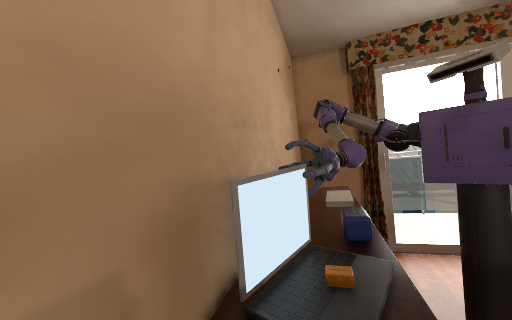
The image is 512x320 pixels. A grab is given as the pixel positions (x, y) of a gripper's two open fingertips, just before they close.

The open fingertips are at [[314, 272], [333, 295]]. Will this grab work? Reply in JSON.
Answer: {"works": false, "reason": "slips"}

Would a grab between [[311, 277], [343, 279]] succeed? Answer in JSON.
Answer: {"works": false, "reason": "finger_hits_object"}

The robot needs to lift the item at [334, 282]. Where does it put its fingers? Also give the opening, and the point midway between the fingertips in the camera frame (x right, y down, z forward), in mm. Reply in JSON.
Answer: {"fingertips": [[323, 283], [358, 284]], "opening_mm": 77, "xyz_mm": [192, 280, 473]}

